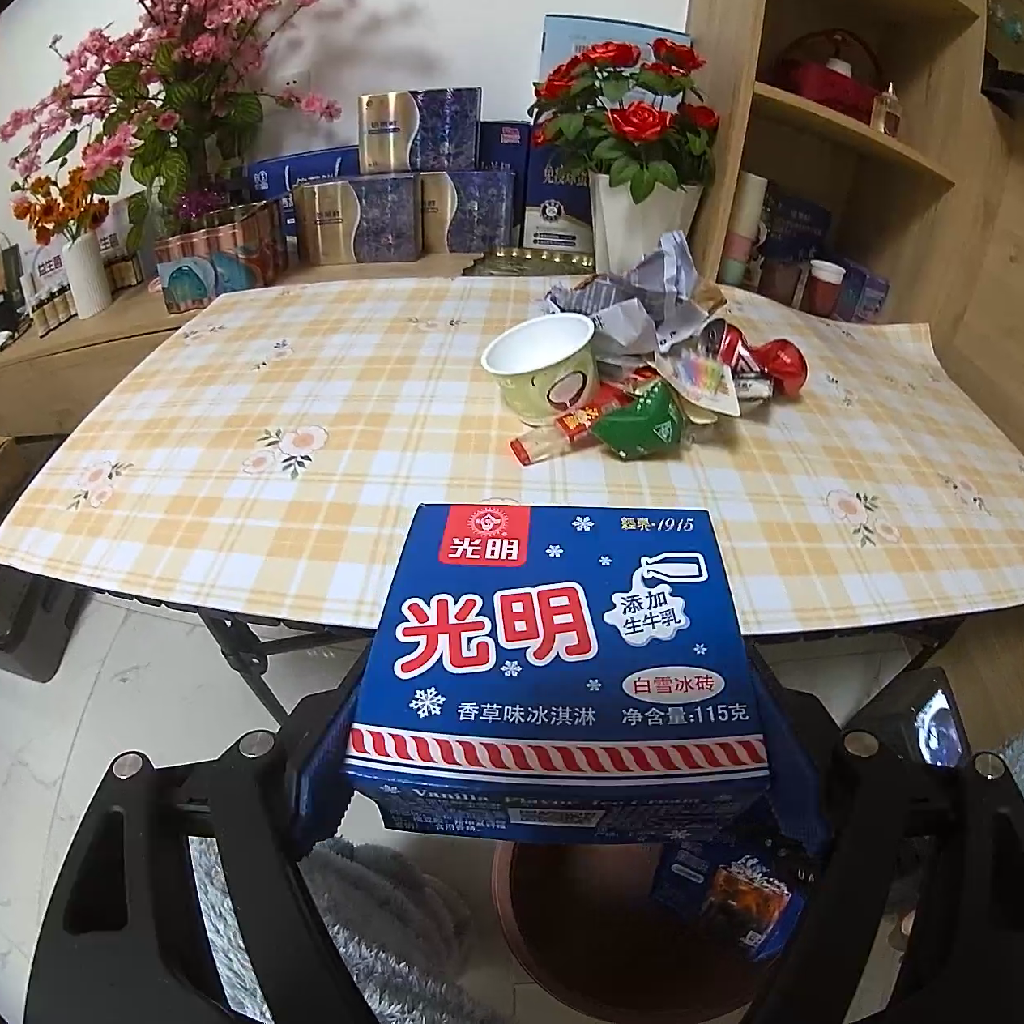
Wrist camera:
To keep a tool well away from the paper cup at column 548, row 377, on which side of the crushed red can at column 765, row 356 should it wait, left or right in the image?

Right

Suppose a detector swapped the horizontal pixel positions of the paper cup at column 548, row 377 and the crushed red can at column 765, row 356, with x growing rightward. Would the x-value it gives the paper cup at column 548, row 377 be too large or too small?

Too large

